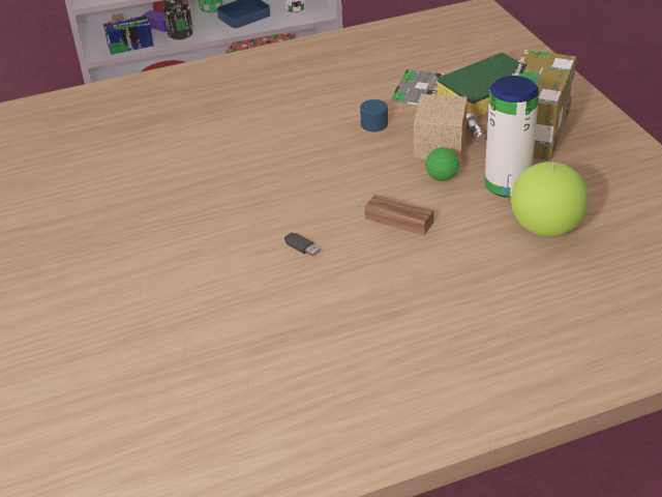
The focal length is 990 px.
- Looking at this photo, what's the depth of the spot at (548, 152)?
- around 119.2 cm
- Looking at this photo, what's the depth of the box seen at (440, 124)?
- around 117.8 cm
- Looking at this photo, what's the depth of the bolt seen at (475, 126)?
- around 123.9 cm
